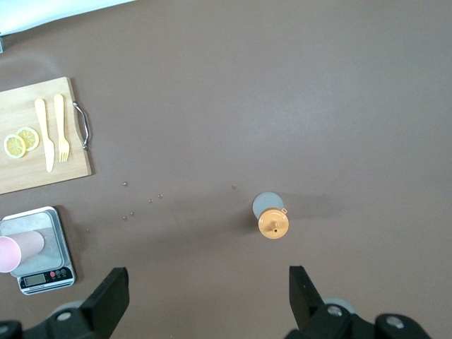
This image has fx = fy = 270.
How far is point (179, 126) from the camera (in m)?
0.64
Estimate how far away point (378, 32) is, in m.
0.59
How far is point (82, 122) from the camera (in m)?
0.65
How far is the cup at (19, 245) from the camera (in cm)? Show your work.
Real span ≈ 6.3 cm
Opposite edges: (17, 233), (23, 261)
Apparent span = sqrt((23 - 17)^2 + (261 - 233)^2) = 29 px
Distance = focal length * real span / apparent span = 270 * 6.3 / 29 = 58.7 cm
